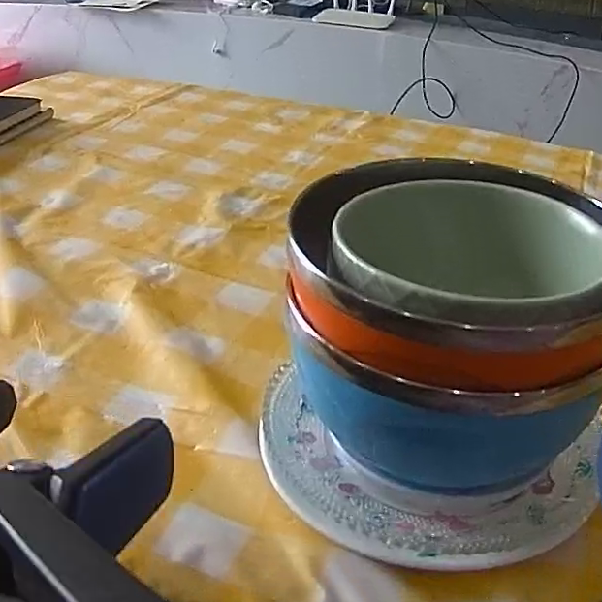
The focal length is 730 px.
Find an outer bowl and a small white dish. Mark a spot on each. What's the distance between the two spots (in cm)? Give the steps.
Outer bowl: at (418, 436), depth ≈ 22.3 cm
Small white dish: at (332, 493), depth ≈ 26.5 cm
Gap across the image ≈ 4.5 cm
Depth gap = 26.5 - 22.3 = 4.2 cm
Straight-line distance = sqrt(gap across the image^2 + depth gap^2) = sqrt(4.5^2 + 4.2^2) = 6.2 cm
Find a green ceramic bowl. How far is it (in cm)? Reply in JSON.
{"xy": [483, 253], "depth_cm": 28.1}
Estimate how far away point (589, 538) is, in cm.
26.8
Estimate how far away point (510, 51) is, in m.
1.653
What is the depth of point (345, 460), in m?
0.276
